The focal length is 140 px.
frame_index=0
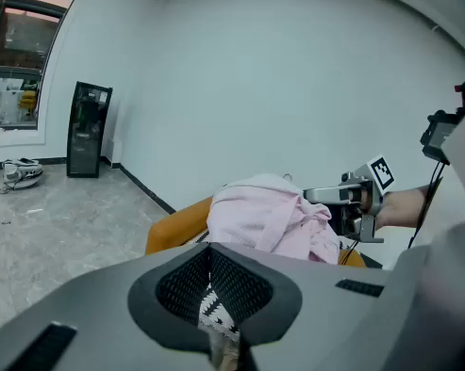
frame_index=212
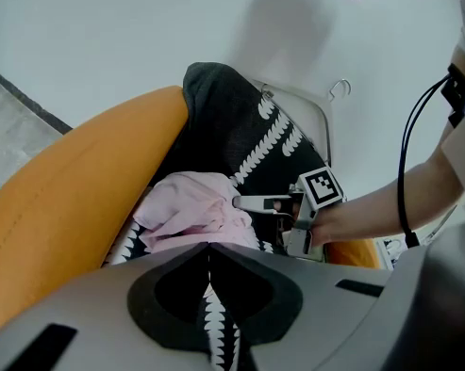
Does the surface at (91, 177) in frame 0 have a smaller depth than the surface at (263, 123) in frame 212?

no

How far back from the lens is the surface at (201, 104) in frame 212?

11.3 inches

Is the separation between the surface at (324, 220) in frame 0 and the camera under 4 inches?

no

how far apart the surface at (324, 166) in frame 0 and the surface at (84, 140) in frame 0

79.1 inches

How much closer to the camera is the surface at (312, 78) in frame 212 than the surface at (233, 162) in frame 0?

27.0 inches

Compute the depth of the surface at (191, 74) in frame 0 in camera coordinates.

38.9 inches

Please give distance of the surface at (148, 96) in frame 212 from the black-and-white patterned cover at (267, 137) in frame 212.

12.1 inches

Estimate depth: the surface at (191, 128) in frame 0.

42.4 inches

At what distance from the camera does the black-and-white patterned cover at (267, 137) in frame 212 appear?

15.0 inches

